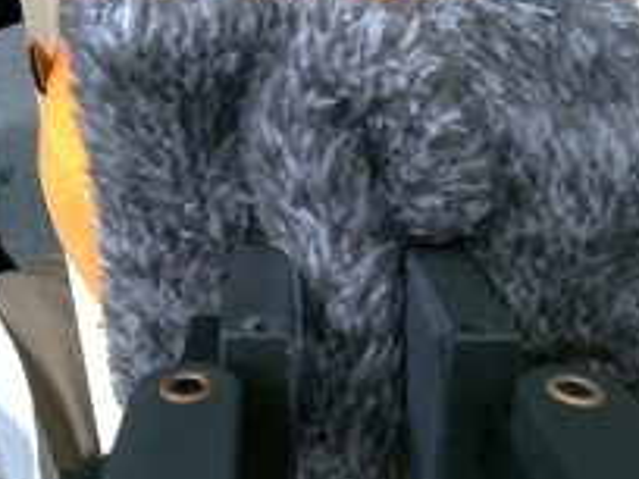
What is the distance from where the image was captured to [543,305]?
9.1 centimetres

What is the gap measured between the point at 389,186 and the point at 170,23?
0.110 feet

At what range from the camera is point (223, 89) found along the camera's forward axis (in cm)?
8.5

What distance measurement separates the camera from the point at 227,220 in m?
0.093

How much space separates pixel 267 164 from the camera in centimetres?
8.7

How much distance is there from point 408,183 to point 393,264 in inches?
0.42

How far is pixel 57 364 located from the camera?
0.326 meters

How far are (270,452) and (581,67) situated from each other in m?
0.070

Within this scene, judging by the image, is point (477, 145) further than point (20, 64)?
No

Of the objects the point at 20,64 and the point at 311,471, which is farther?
the point at 20,64

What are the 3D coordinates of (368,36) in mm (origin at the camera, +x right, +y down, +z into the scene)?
(6, -25, 83)

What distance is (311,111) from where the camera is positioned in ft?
0.272

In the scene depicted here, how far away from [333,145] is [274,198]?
1.1 cm

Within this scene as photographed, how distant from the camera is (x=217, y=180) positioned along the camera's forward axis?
0.090m

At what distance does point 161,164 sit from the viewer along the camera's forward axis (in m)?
0.087

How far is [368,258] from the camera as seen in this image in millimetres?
87

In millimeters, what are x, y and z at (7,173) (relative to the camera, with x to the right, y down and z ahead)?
(-648, -137, 1368)

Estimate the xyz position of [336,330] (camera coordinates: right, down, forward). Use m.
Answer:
(0.002, 0.011, 0.086)

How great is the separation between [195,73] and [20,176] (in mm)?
1405
